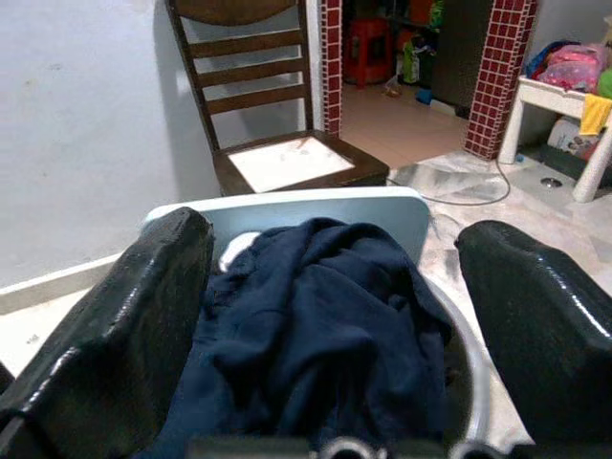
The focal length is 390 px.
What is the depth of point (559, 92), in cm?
160.4
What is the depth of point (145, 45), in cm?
109.4
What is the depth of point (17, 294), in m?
1.28
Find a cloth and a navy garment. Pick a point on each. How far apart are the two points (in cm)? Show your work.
Cloth: pixel (598, 107), depth ≈ 148.4 cm
Navy garment: pixel (321, 332), depth ≈ 25.4 cm
Offset in the image plane ≈ 123.7 cm
Depth offset = 148.4 − 25.4 = 123.0 cm
Distance = √(offset in the image plane² + depth offset²) = √(123.7² + 123.0²) = 174.4 cm
